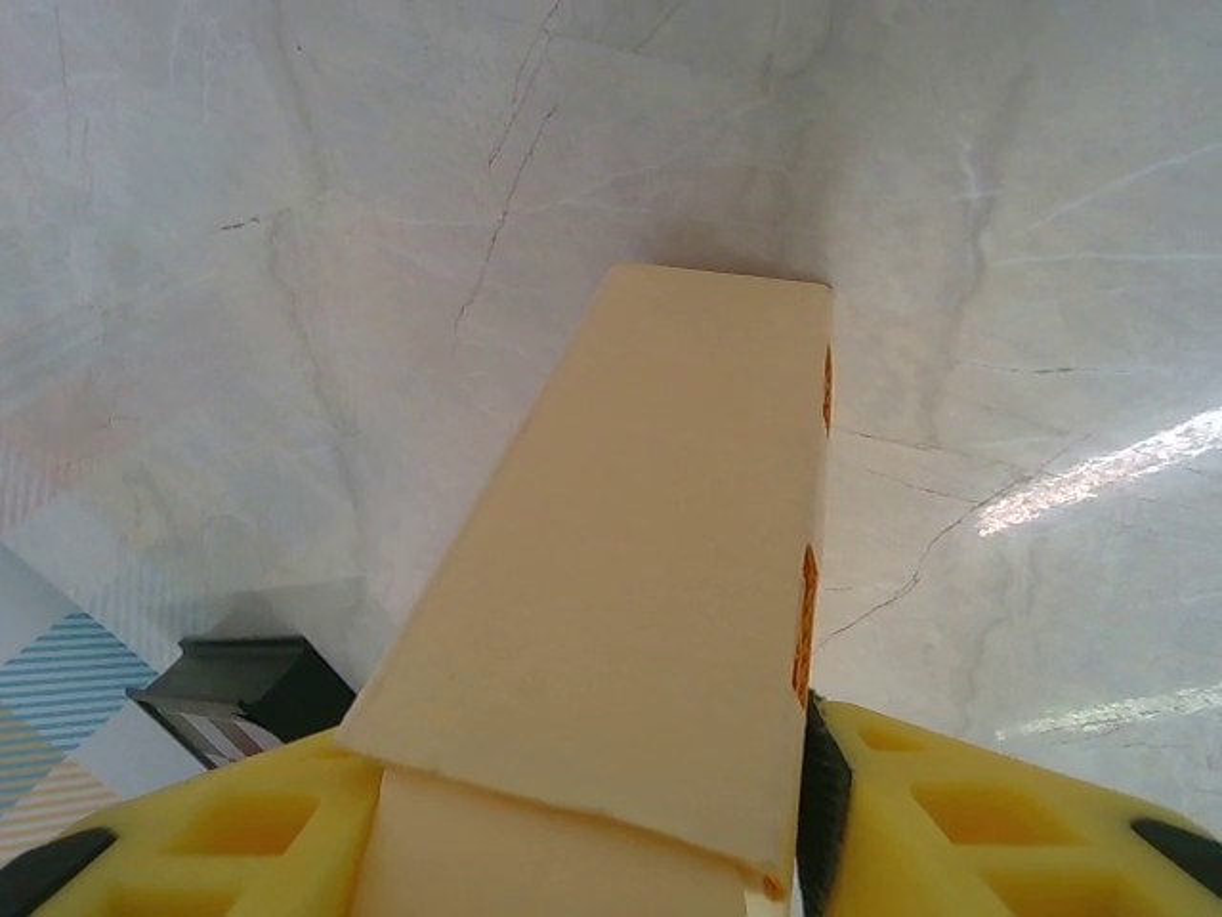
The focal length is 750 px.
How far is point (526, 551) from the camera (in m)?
0.089
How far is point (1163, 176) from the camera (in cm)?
10.1
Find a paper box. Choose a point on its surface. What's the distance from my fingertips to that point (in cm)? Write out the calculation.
Where the fingertips would meet: at (614, 744), depth: about 9.3 cm
Paper box: at (583, 717), depth: about 7.3 cm
Ahead = object depth - fingertip depth = 7.3 - 9.3 = -2.0 cm
Right of the fingertips: about -0.3 cm
Down from the fingertips: about -1.0 cm
Straight-line distance = sqrt(ahead^2 + right^2 + down^2) = sqrt((-2.0)^2 + (-0.3)^2 + (-1.0)^2) = 2.3 cm
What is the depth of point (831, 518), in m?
0.165
